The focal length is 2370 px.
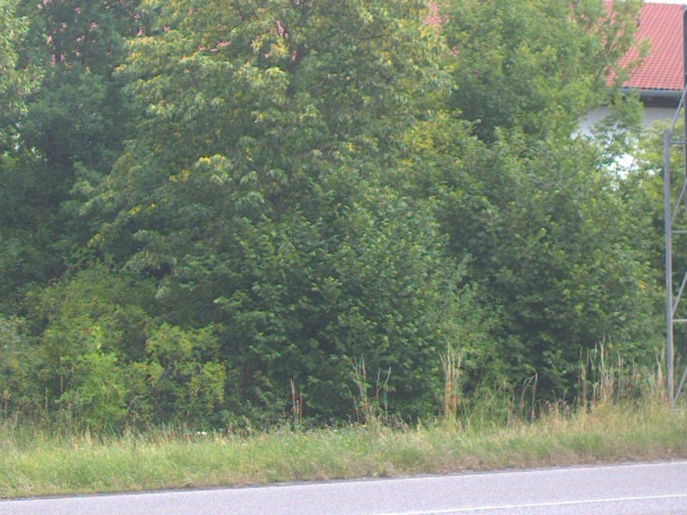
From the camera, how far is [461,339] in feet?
99.1

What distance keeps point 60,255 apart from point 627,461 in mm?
15522

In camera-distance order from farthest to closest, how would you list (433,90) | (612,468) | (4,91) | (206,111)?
1. (433,90)
2. (206,111)
3. (4,91)
4. (612,468)

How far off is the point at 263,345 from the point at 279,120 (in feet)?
9.90

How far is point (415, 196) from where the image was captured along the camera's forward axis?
102ft

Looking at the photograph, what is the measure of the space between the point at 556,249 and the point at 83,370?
21.9ft

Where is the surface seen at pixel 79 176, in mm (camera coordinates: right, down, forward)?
(-4135, -1265, 37052)

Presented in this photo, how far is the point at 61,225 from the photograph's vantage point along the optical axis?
36.5 meters

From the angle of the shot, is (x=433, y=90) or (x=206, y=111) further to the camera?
(x=433, y=90)

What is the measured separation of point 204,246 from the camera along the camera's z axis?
3101 centimetres

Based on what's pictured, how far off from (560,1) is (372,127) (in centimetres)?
658

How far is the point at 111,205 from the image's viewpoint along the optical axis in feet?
103

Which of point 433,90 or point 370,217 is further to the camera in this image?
point 433,90

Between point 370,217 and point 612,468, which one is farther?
point 370,217

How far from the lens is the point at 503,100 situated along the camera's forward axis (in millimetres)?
36758

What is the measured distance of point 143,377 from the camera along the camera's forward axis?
29.4m

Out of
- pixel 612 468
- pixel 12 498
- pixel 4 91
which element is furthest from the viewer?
pixel 4 91

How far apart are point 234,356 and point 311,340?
3.22ft

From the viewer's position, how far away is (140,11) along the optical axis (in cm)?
3735

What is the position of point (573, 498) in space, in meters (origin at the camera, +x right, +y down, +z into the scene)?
(1.78, 1.84, 18.39)

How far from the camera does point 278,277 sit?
29.8m

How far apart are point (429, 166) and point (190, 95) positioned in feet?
10.9

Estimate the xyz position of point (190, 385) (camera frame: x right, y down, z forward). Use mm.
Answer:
(-1897, 1568, 29244)
